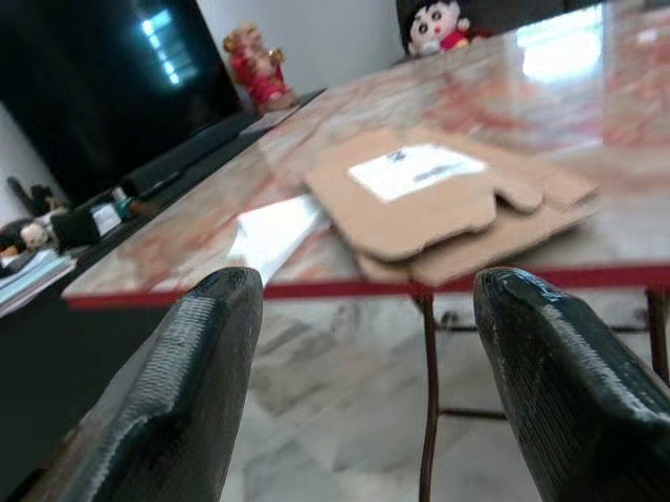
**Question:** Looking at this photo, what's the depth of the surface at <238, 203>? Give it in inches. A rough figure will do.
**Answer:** 20 in

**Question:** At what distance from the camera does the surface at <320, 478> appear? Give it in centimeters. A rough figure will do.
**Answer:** 96 cm

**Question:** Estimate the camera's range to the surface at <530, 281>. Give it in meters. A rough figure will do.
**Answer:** 0.08 m

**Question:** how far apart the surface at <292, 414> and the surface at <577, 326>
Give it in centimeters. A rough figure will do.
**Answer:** 118 cm

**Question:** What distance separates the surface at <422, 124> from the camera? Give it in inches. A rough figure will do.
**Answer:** 20 in

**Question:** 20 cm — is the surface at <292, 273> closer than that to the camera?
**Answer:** No

